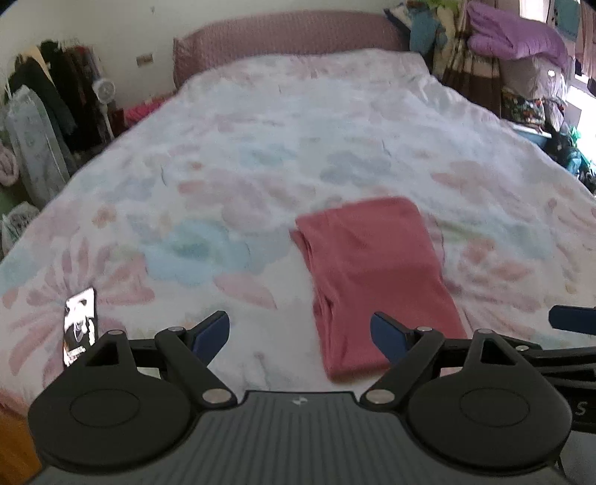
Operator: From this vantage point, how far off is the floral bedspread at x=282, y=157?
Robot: 27 in.
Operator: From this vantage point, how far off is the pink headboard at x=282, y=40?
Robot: 64 in.
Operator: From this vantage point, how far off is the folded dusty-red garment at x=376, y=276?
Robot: 13 in.
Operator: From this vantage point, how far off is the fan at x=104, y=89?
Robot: 66 in.
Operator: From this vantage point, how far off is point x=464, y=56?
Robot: 51 in.
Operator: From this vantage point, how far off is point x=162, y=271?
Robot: 15 in.
